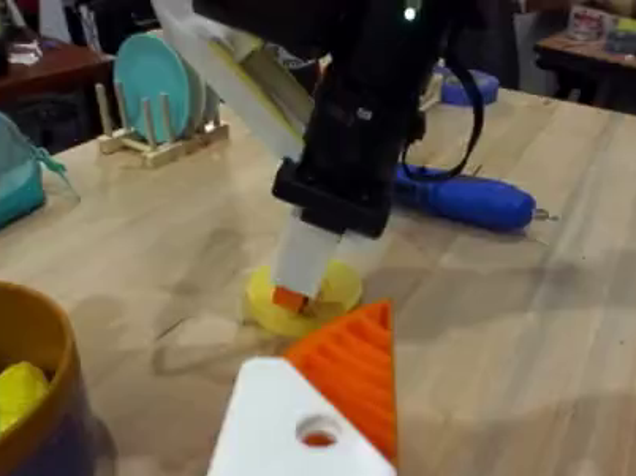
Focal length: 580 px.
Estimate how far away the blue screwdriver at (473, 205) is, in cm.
54.4
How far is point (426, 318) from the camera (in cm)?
45.0
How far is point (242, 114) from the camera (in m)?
0.314
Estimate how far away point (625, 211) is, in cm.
61.5
